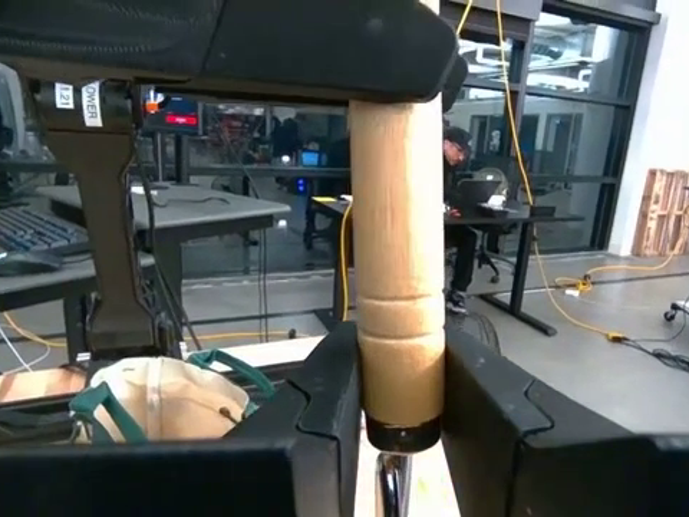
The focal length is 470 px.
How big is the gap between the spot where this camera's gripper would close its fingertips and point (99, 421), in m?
0.373

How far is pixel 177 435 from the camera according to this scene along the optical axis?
0.462m

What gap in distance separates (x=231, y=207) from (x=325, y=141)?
2566 millimetres

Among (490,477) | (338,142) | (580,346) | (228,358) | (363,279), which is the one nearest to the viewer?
(490,477)

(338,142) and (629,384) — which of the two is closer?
(629,384)

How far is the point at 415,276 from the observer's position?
0.087 m

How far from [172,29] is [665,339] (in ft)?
12.206

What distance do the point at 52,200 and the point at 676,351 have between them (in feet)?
11.191

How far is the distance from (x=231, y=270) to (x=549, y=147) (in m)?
3.322

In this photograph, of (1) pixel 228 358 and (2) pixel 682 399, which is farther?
(2) pixel 682 399

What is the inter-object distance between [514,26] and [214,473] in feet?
14.906

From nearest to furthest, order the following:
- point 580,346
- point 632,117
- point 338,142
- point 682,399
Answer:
1. point 682,399
2. point 580,346
3. point 338,142
4. point 632,117

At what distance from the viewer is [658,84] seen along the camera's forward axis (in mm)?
4427

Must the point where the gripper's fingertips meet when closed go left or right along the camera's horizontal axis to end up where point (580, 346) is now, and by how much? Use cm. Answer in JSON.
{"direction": "right", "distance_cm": 148.4}

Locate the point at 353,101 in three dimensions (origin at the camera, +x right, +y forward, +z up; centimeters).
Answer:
(0.2, 8.4, 2.9)

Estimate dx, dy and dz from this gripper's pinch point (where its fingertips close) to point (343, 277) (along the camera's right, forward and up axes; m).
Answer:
(-0.015, 2.707, -0.099)

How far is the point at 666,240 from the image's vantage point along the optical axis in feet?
16.398

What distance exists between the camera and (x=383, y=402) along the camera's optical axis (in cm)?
8.9

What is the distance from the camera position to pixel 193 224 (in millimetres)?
1138

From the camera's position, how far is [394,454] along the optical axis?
0.295 feet

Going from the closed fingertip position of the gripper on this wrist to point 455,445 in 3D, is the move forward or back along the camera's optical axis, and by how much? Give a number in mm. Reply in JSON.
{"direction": "back", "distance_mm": 26}

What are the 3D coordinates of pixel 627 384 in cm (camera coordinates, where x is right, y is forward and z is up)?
(154.5, 246.3, -68.5)

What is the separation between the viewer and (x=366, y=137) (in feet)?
0.275

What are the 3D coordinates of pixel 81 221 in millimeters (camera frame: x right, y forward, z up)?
(-674, 1199, 94)

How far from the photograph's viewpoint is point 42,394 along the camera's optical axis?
0.635 m

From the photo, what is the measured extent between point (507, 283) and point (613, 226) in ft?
6.495
